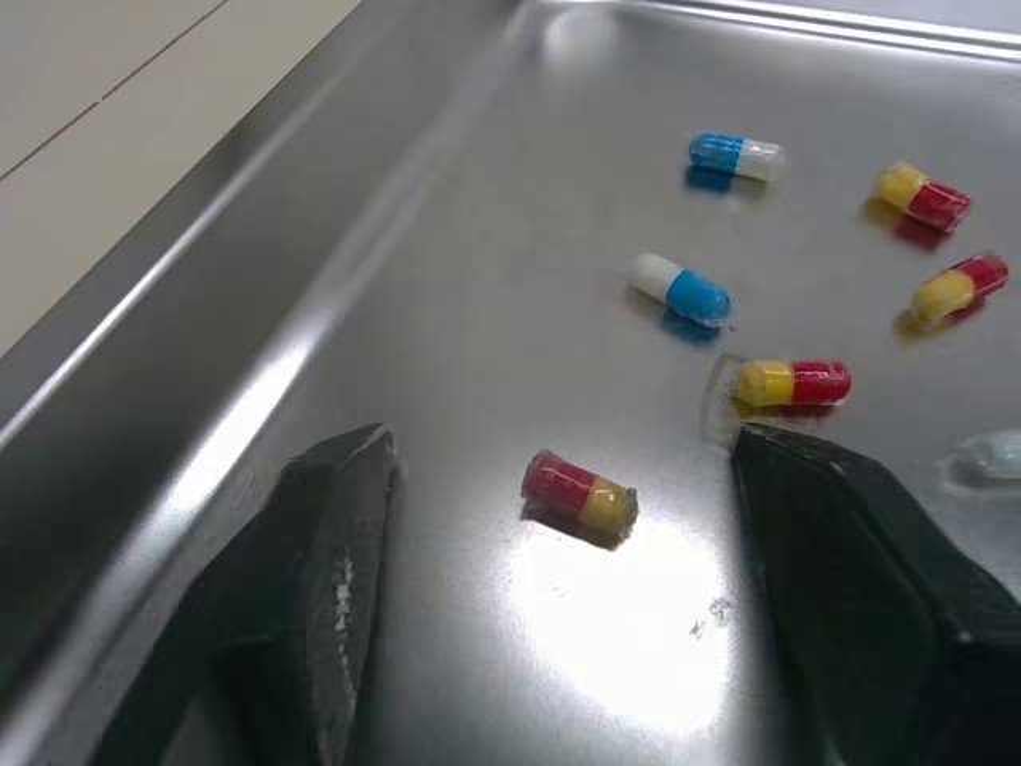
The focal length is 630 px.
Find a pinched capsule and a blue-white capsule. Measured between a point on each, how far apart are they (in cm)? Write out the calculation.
Pinched capsule: at (905, 187), depth ≈ 13.2 cm
Blue-white capsule: at (721, 152), depth ≈ 14.2 cm
Difference across the image ≈ 3.7 cm
Depth difference = 14.2 − 13.2 = 1.0 cm
Straight-line distance = √(difference across the image² + depth difference²) = √(3.7² + 1.0²) = 3.8 cm
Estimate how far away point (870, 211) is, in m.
0.135
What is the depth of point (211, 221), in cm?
11.0
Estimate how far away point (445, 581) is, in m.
0.094
